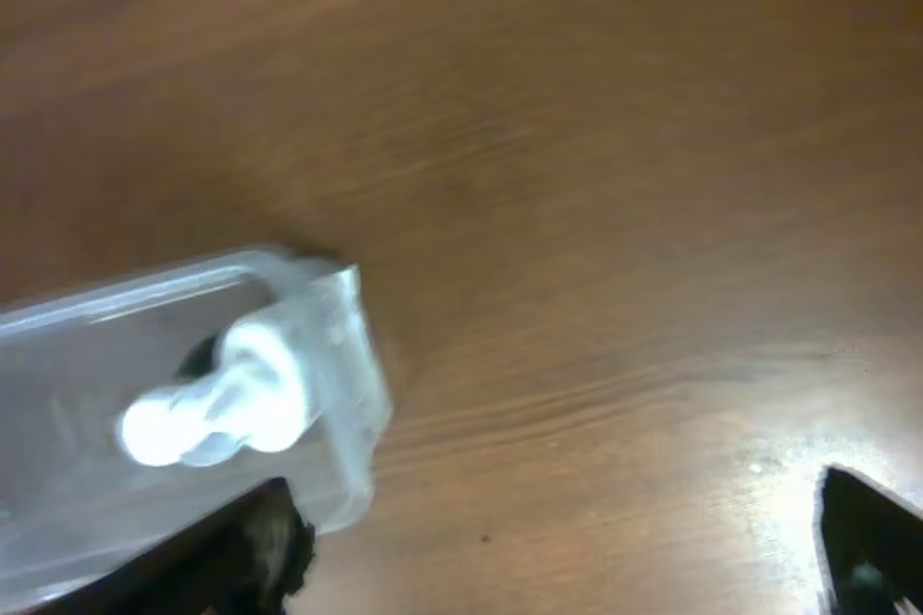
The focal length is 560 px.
**Question:** need to line the fingers up with the container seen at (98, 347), which way, left or right?
**Answer:** left

**Question:** Distance the end effector must still advance to draw even with the container?
**Answer:** approx. 22.6 centimetres

